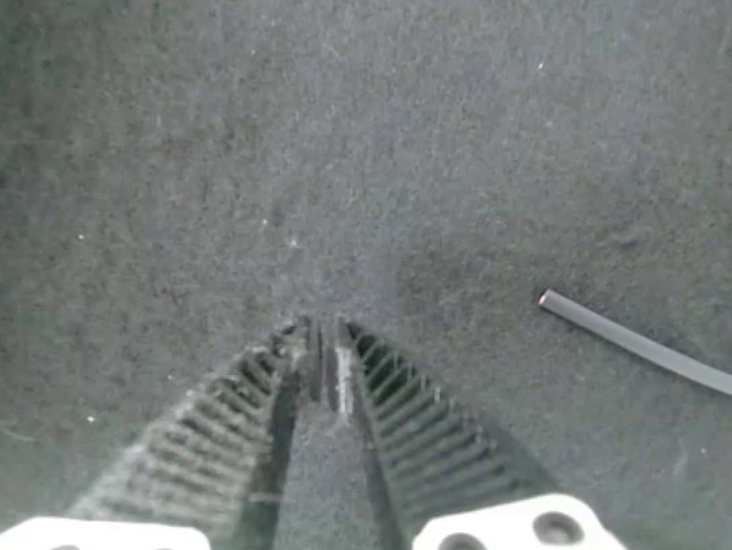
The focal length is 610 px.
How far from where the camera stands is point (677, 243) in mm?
150

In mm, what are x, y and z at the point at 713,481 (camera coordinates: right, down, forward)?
(91, 54, 163)

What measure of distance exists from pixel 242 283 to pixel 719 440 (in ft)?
0.421

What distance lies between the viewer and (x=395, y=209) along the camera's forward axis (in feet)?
0.486

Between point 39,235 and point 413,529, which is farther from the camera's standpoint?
point 39,235

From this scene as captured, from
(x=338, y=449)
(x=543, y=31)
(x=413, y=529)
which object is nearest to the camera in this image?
(x=413, y=529)

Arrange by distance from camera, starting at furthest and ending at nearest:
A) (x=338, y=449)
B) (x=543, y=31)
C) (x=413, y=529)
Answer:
(x=338, y=449)
(x=543, y=31)
(x=413, y=529)

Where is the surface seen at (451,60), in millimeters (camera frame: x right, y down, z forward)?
(20, -50, 141)

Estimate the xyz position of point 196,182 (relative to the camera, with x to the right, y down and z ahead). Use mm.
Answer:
(-41, -22, 147)

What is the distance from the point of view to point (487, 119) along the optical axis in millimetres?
144

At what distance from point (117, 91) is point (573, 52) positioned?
4.18 inches

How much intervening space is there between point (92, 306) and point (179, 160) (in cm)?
4.3

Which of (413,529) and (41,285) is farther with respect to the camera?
(41,285)

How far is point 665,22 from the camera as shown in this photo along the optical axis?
0.139 m

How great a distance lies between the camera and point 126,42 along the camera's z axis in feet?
0.460

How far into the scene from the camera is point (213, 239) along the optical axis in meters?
0.150

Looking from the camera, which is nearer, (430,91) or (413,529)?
(413,529)

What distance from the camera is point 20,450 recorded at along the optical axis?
0.162m

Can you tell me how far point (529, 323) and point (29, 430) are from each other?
13.0 cm

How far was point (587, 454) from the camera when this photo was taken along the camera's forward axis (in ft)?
0.529

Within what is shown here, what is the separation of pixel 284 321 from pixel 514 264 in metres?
0.059

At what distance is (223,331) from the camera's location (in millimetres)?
155

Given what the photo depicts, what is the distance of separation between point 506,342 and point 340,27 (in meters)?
0.086
